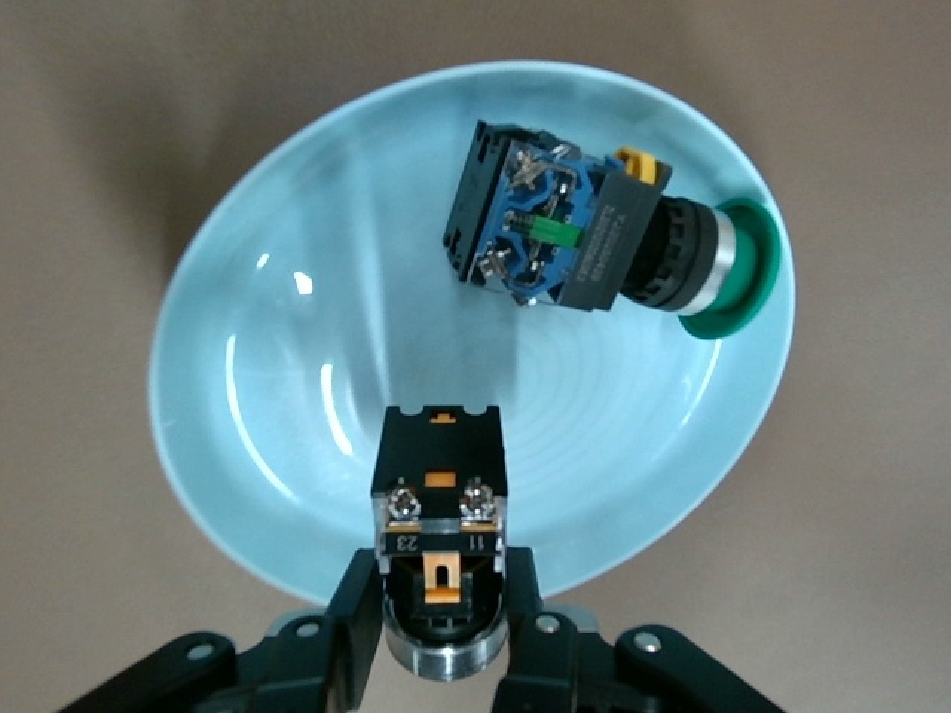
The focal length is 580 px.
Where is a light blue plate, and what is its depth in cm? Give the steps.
Pixel: (318, 311)
Edge pixels: (155, 340), (793, 319)
Span in pixels = √((793 - 155)² + (340 - 319)²) = 638 px
Real span ≈ 17.3 cm
Distance = focal length × real span / span in pixels = 580 × 17.3 / 638 = 15.7 cm
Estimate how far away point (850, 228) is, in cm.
18.5
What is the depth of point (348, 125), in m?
0.12
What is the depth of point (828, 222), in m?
0.18
